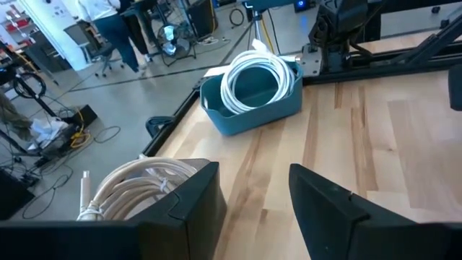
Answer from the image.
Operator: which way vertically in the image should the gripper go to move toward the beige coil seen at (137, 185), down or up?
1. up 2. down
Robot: 2
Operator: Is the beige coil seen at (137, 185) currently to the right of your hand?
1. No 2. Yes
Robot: 1
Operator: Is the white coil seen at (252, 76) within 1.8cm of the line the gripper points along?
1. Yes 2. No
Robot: 2
